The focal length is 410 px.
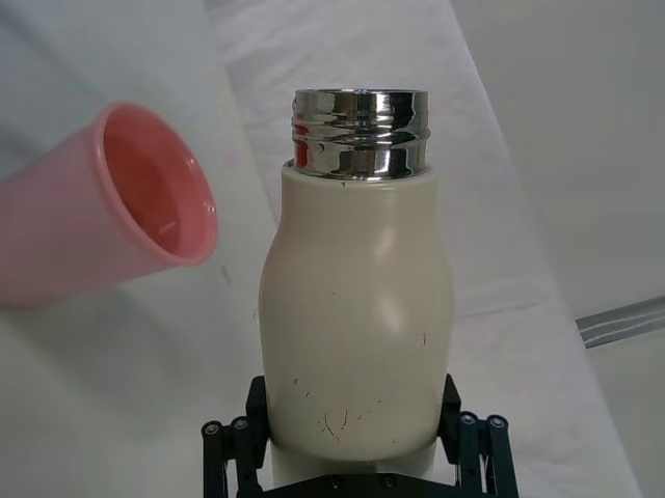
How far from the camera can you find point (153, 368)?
0.727 ft

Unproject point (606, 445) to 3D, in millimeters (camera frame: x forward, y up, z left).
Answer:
(480, -226, -318)

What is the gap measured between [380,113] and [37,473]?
17.6 cm

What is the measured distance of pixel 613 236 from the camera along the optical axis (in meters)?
0.67

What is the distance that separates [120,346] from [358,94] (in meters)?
0.18

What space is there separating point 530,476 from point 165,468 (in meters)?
0.47

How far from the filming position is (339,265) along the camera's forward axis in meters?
0.11

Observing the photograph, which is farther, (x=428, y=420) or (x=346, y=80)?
(x=346, y=80)

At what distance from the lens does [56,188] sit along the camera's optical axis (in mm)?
141

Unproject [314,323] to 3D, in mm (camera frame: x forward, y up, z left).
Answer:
(118, -19, 7)

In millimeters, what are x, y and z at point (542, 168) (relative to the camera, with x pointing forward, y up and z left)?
(696, 149, -350)

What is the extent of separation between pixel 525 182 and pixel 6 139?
70.6 cm

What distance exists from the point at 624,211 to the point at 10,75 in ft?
2.56

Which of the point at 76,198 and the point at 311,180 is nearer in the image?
the point at 311,180

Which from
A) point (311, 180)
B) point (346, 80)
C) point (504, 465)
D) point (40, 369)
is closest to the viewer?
point (311, 180)

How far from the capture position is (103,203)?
0.445ft

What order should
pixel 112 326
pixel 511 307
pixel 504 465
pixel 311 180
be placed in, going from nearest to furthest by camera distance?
pixel 311 180 < pixel 504 465 < pixel 112 326 < pixel 511 307

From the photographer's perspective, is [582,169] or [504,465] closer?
[504,465]

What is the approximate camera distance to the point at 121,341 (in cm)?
20.7

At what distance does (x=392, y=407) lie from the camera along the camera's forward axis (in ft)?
0.42

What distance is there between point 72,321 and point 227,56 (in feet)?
1.44

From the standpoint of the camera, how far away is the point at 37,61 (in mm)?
219

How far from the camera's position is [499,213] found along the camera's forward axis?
516mm
